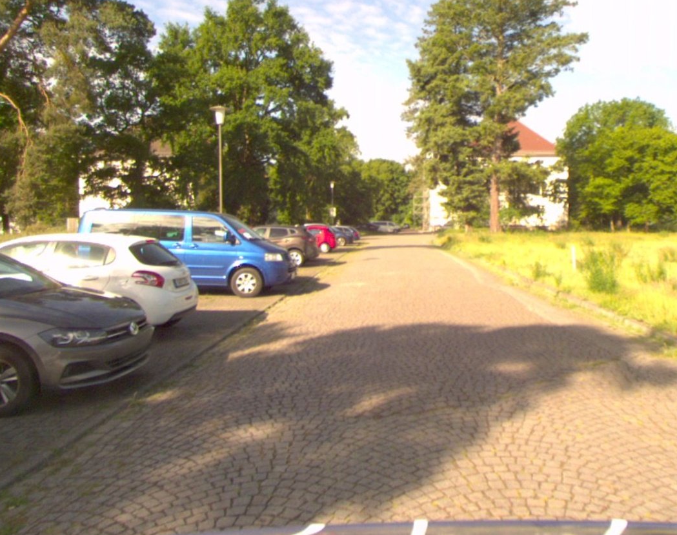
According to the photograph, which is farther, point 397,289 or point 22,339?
point 397,289

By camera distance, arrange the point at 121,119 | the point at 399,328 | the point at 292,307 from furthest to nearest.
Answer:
the point at 121,119
the point at 292,307
the point at 399,328

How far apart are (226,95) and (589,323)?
67476mm

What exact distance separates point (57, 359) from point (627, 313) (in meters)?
8.14

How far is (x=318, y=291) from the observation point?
51.4ft

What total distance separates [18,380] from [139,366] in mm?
1117

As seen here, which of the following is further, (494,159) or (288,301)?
(494,159)

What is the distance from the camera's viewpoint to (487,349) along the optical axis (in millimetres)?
7737

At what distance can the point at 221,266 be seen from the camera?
13.5 meters

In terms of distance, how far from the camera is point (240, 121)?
59.5m

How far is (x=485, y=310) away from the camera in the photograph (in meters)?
11.2

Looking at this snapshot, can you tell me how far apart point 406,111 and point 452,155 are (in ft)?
23.3

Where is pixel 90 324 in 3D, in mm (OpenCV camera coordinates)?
(-2269, 516, 6006)

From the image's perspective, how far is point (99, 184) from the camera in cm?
4861

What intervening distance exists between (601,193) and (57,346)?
59898 millimetres

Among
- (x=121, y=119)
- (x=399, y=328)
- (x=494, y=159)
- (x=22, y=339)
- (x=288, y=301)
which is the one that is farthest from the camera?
(x=494, y=159)

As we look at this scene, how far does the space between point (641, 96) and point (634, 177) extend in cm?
2630

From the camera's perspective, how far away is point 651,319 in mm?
8833

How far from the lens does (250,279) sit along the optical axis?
13505 mm

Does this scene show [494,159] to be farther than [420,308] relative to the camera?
Yes

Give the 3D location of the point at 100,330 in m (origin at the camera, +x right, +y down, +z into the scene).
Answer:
(-2.17, 0.57, 5.99)

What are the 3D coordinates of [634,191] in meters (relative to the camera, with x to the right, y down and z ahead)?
(34.22, -8.63, 62.75)

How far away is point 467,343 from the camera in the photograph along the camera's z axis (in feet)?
26.7
